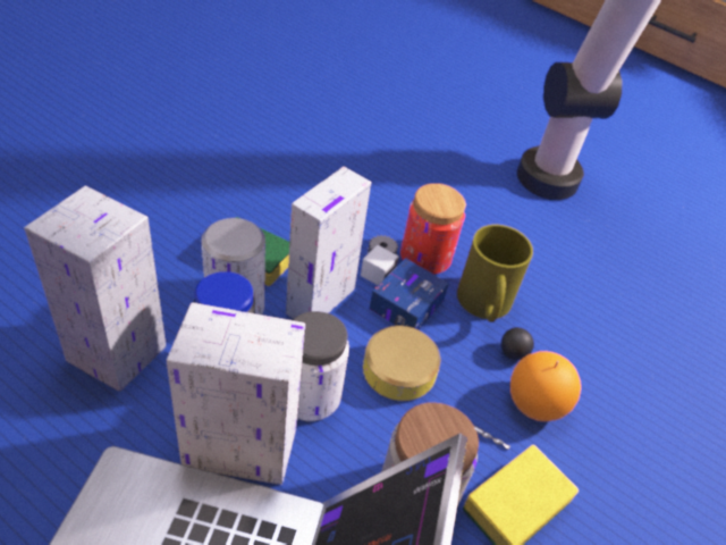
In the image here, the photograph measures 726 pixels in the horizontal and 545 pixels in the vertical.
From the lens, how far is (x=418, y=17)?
4.663 ft

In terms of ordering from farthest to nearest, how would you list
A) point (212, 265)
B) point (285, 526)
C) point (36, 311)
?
1. point (36, 311)
2. point (212, 265)
3. point (285, 526)

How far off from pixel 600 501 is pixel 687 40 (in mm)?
1007

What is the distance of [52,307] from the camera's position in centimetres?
69.3

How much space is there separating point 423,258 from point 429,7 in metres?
0.792

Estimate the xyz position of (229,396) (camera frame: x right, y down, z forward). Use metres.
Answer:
(-0.111, 0.104, 0.590)

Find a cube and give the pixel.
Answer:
[378,265]

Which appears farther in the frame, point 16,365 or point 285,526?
point 16,365

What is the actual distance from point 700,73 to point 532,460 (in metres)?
1.038

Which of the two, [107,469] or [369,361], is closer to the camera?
[107,469]

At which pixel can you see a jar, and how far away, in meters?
(321,365), 0.670 meters

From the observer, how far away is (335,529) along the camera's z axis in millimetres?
614

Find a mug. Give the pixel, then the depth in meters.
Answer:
(491,275), 0.816 meters

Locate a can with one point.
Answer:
(401, 362)

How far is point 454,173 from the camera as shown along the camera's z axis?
1.073 m

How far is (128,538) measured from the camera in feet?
2.058

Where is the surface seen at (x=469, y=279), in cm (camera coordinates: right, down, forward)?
(13.1, 0.9, 84.8)

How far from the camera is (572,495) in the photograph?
682 millimetres

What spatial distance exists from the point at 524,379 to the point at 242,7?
0.967 meters

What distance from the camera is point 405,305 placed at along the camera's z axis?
0.823m

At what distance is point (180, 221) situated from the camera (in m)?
0.928
